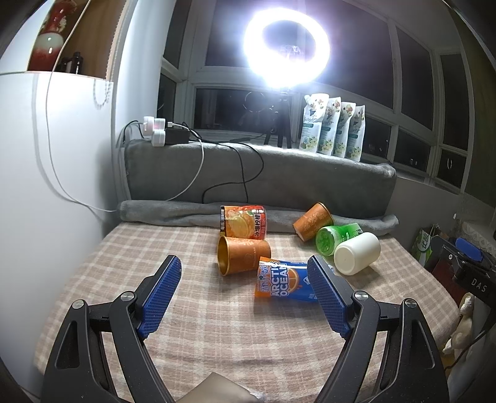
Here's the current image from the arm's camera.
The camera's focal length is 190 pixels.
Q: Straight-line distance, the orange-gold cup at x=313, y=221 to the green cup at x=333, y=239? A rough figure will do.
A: Just about 0.07 meters.
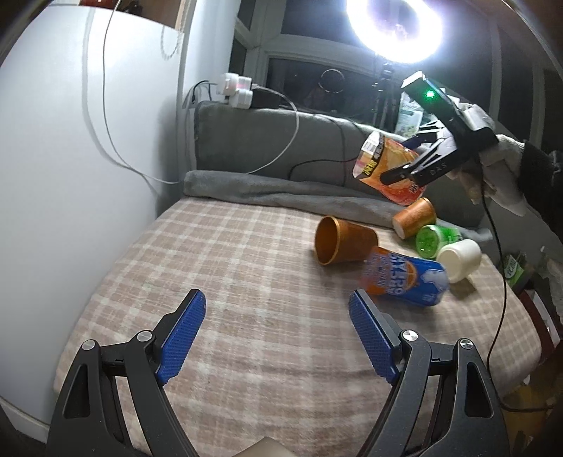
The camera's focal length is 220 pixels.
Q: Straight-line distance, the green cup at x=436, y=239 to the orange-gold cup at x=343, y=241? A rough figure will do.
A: Just about 0.22 meters.
